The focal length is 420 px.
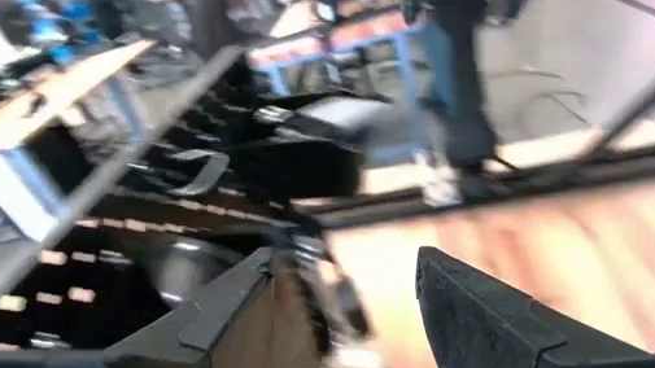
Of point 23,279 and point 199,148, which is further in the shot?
point 199,148

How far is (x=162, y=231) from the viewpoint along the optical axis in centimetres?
23.6

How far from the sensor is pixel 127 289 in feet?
0.678

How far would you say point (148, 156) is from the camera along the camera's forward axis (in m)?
0.243

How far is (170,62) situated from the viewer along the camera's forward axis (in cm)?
424.3

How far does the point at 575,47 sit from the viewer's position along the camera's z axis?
304.1cm

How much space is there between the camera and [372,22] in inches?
71.15

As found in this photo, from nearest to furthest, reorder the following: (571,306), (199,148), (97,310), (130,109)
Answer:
(97,310) → (199,148) → (571,306) → (130,109)

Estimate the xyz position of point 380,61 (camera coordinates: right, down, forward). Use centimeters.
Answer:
(38.5, -89.2, 309.4)

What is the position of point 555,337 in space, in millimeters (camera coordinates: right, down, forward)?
(34, 23, 62)

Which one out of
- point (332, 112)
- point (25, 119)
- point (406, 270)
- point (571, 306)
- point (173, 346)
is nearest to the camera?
point (173, 346)

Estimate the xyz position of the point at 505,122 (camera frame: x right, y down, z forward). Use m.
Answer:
(1.036, -0.359, 2.488)

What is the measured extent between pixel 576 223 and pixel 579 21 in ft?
11.231

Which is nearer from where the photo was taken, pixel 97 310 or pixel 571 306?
pixel 97 310

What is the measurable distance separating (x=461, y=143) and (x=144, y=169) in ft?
1.790

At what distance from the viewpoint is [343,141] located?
289mm

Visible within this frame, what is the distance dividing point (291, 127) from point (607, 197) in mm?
622

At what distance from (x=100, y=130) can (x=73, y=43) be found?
873mm

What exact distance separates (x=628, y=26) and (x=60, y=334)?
386.4 centimetres

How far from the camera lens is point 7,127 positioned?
2370mm

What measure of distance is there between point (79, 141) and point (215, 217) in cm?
357.3

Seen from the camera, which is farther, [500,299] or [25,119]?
[25,119]

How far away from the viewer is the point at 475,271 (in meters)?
0.091
